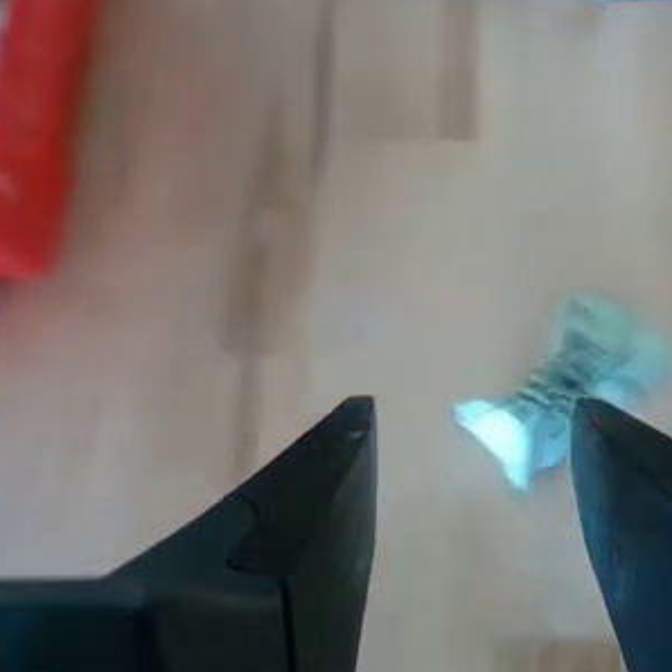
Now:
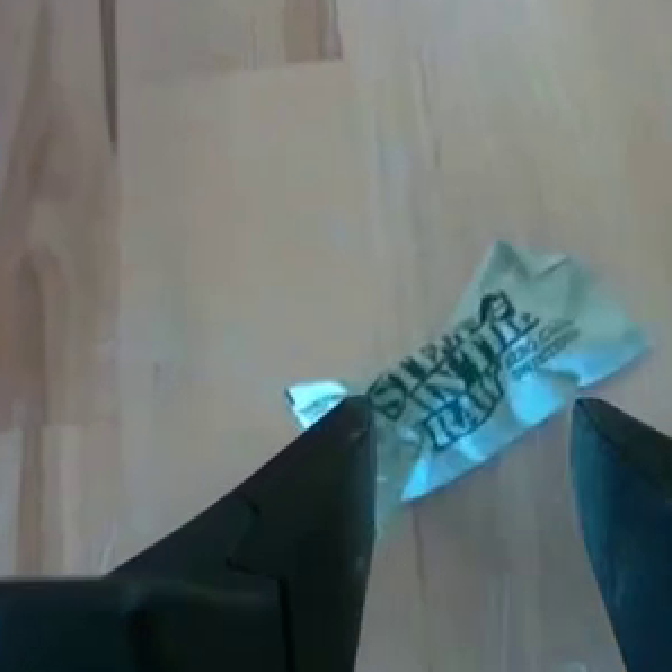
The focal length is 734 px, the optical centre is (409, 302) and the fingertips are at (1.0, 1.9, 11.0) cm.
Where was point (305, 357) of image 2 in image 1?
[445, 357]
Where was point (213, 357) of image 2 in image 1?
[376, 340]
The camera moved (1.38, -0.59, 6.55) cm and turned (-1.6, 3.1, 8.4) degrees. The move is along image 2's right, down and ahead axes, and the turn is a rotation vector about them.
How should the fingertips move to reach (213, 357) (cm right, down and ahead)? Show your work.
Same point in image 1: (376, 340)
Lens distortion: small
Corrected for the turn = (376, 340) rotated by (1.6, -3.1, -8.4) degrees = (341, 327)
Shift in x = 341 - 213 = 128 px
Pixels from centre = 341 - 409 = -68 px
Depth = (focal length * move right - pixels from centre * move ahead) / shift = (734 * 1.38 - (-68) * 6.55) / 128 = (1012.92 - (-445.4)) / 128 = 1458.32 / 128 = 11.4 cm
Right of the camera = (x - centre x) * depth / focal length = (213 - 409) * 11.4 / 734 = -3.0 cm
Down from the camera = (y - centre y) * depth / focal length = (357 - 302) * 11.4 / 734 = 0.9 cm
From the fingertips = (right, down, depth) - fingertips = (-3.0, 0.9, 11.4) - (1.0, 1.9, 11.0) = (-4.0, -1.0, 0.4) cm
Between the fingers? maybe
